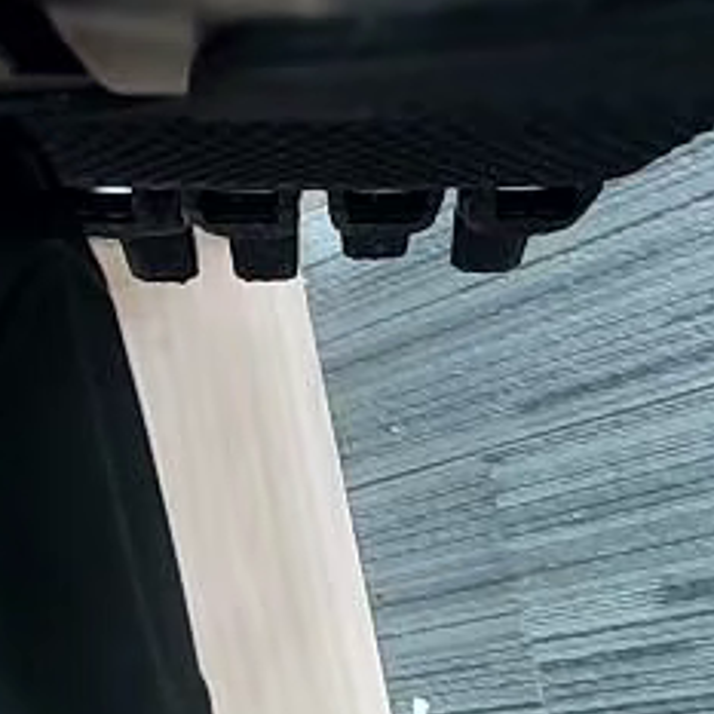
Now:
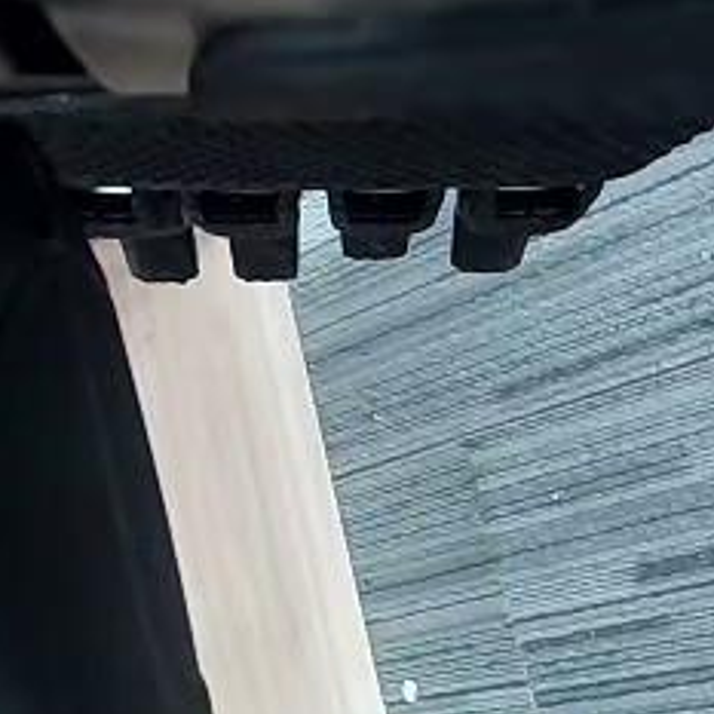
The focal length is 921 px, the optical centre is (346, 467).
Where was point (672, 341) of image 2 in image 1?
[703, 360]
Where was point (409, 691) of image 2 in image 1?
[420, 709]
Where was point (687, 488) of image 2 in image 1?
out of view
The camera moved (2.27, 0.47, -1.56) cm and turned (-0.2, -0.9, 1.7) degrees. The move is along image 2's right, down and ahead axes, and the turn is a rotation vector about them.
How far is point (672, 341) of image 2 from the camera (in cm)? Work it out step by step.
Same point in image 1: (703, 360)
Lens distortion: small
With the camera's turn undone = (703, 360) rotated by (0.2, 0.9, -1.7) degrees = (716, 345)
Parallax in x = 716 − 672 = 44 px
Pixels from centre = 716 − 346 = 370 px
Depth = (focal length × move right − pixels from centre × move ahead) ÷ parallax = (921 × 2.27 − 370 × (-1.56)) ÷ 44 = (2090.67 − (-577.2)) ÷ 44 = 2667.87 ÷ 44 = 60.6 cm
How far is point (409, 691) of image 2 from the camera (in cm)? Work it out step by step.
Same point in image 1: (420, 709)
Lens distortion: small
With the camera's turn undone = (420, 709) rotated by (0.2, 0.9, -1.7) degrees = (442, 703)
Parallax in x = 442 − 409 = 33 px
Pixels from centre = 442 − 346 = 96 px
Depth = (focal length × move right − pixels from centre × move ahead) ÷ parallax = (921 × 2.27 − 96 × (-1.56)) ÷ 33 = (2090.67 − (-149.76)) ÷ 33 = 2240.43 ÷ 33 = 67.9 cm
